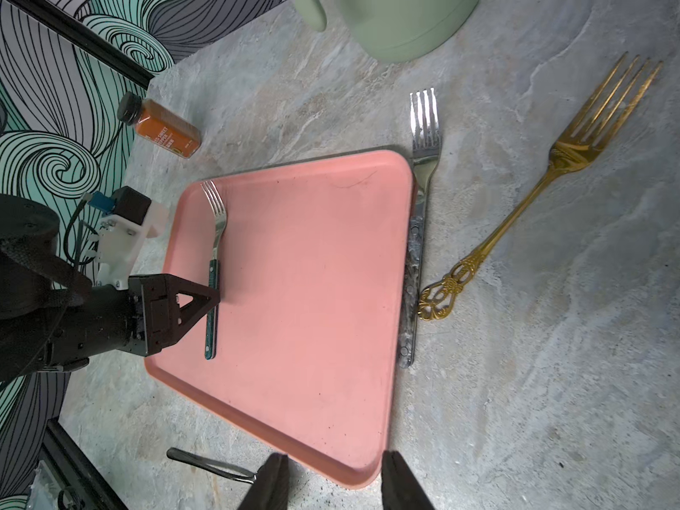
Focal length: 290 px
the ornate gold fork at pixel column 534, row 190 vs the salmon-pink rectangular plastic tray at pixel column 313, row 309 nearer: The ornate gold fork
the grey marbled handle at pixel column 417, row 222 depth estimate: 0.238 m
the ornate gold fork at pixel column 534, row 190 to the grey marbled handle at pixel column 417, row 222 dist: 0.081 m
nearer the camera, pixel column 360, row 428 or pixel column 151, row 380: Pixel column 360, row 428
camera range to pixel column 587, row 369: 0.184 m
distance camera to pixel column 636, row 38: 0.186 m
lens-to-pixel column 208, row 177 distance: 0.416 m
